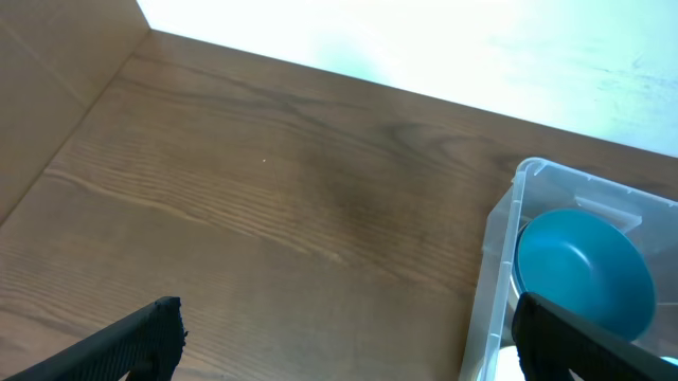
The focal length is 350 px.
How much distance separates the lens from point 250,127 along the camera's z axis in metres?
0.603

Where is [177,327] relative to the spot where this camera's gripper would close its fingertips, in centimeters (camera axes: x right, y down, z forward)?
(-4.5, 0.5, 0.2)

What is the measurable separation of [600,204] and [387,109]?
0.361 metres

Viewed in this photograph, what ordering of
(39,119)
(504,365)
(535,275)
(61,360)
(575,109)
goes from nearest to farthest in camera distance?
(61,360)
(504,365)
(535,275)
(39,119)
(575,109)

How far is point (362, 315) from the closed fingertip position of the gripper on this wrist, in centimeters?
41.1

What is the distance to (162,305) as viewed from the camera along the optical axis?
90 mm

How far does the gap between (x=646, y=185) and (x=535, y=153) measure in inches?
7.77

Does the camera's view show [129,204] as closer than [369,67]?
Yes

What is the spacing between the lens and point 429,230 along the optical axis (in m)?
0.540

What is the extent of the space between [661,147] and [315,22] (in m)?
0.657

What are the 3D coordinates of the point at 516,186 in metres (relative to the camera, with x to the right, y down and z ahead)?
(0.219, -0.005, 0.427)

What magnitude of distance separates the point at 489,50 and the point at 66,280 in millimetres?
715

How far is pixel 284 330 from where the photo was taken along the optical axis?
46.6cm

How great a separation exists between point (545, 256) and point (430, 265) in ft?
0.528

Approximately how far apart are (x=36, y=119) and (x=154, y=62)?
220mm

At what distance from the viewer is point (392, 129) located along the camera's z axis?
617 mm

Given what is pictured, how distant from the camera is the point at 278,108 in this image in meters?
0.624

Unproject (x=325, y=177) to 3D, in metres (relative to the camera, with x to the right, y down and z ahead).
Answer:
(-0.025, -0.023, 0.570)

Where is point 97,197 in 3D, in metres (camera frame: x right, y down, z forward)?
(-0.381, 0.010, 0.534)

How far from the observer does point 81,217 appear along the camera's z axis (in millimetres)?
519

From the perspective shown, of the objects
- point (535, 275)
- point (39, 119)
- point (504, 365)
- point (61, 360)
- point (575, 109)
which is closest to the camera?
point (61, 360)

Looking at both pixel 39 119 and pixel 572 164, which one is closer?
pixel 39 119

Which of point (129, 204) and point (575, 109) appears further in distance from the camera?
point (575, 109)

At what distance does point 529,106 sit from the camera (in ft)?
2.012

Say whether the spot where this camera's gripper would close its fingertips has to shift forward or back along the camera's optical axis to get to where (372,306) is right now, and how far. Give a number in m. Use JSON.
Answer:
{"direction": "forward", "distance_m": 0.391}

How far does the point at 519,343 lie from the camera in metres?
0.084

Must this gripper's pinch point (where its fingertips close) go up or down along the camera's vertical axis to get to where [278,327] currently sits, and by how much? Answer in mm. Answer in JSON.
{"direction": "down", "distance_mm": 153}
